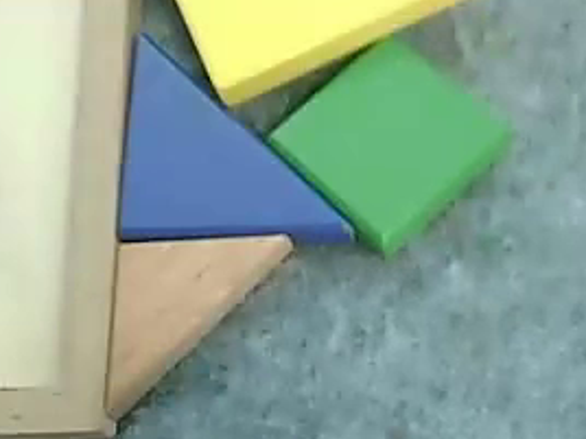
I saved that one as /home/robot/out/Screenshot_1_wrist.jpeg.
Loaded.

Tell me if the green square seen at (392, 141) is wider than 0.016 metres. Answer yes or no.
Yes.
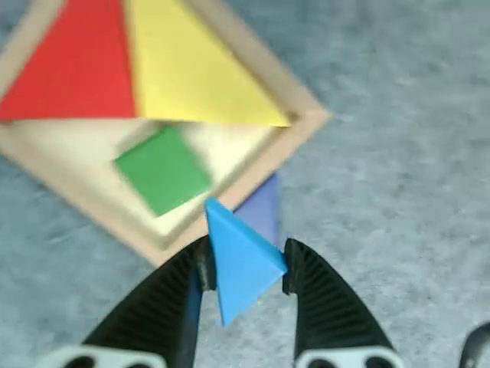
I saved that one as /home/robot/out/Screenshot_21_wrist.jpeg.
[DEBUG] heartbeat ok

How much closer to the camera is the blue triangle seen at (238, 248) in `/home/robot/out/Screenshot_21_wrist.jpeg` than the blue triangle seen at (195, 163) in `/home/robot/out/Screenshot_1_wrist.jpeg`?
0.083 metres.
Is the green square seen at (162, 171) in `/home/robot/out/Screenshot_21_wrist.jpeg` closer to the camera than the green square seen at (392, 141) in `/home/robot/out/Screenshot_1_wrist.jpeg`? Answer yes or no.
Yes.
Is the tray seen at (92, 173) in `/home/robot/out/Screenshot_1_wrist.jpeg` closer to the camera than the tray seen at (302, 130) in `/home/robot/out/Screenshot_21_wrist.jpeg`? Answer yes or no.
No.
